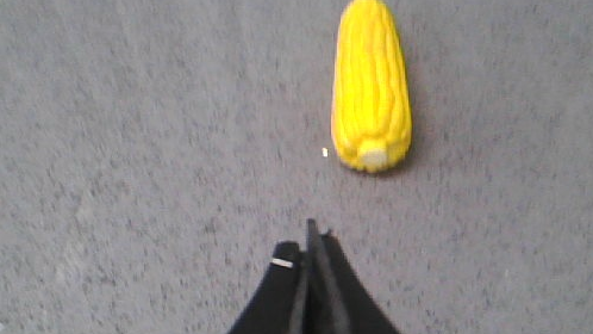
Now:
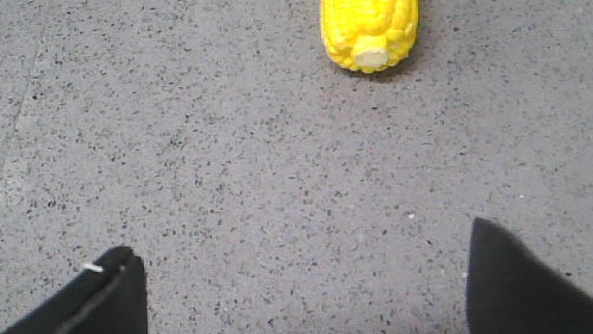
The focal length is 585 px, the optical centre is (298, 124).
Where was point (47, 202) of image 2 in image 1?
[99, 278]
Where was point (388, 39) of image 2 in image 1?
[387, 143]
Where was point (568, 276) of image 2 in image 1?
out of view
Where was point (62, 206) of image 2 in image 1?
[112, 281]
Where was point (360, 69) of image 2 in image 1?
[365, 168]
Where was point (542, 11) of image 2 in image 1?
[518, 122]
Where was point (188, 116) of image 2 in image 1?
[220, 207]
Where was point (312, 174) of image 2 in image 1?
hidden
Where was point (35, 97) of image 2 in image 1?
[93, 192]
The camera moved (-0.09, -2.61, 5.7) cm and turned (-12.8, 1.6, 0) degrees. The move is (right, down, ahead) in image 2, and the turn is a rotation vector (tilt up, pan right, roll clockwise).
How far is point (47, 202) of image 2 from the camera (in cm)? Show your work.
Match in image 1: (99, 278)
Lens distortion: small
With the camera's turn undone = (99, 278) rotated by (12.8, -1.6, 0) degrees = (87, 145)
Shift in y = 145 - 202 = -57 px
Pixels from centre = 145 - 124 = 21 px
Depth = (focal length * move down - pixels from centre * move ahead) / shift = (585 * (-2.61) - 21 * 5.7) / (-57) = (-1526.85 - 119.7) / (-57) = -1646.55 / (-57) = 28.9 cm
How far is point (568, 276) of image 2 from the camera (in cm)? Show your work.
Match in image 1: out of view, so can't triangulate
Depth by eye ≈ 25.9 cm
